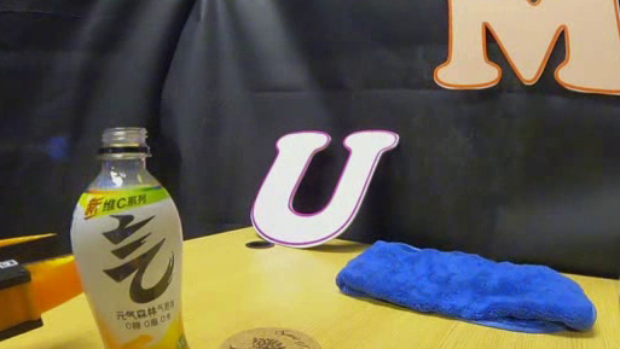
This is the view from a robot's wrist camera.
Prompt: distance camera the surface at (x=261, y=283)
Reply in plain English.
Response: Estimated at 56.4 centimetres.

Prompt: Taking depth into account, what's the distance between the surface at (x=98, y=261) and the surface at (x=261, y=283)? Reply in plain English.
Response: Just about 42.5 centimetres.

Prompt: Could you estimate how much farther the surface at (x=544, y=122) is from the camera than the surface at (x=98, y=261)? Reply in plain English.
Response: It's 40.7 centimetres farther away.

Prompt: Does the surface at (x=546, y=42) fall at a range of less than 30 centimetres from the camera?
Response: no

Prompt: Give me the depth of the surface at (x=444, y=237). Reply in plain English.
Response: That's 68.4 centimetres.

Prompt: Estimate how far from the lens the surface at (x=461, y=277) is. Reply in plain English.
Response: It's 46.1 centimetres away.

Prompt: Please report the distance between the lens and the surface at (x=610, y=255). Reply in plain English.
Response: Depth: 49.2 centimetres.

